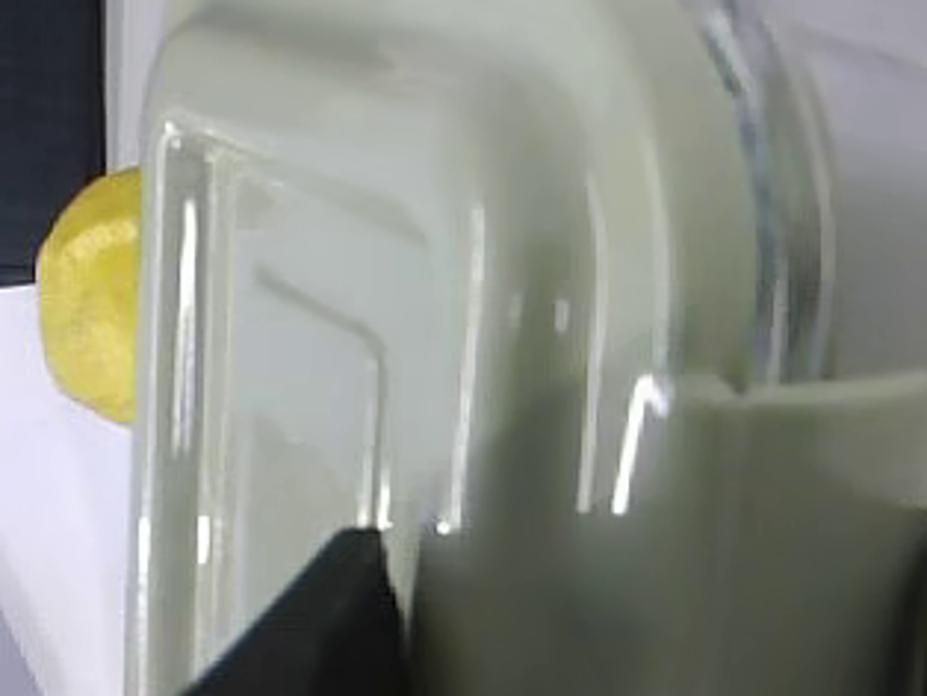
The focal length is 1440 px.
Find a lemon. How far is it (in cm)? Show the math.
Location: (92, 249)
Edge pixels: (83, 401), (91, 183)
Size in pixels = sqrt((91 - 83)**2 + (401 - 183)**2) = 218 px
True size ~ 3.7 cm
Depth = focal length * true size / size in pixels = 1440 * 3.7 / 218 = 24.4 cm
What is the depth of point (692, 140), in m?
0.096
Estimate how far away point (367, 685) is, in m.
0.106
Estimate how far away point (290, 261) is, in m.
0.134
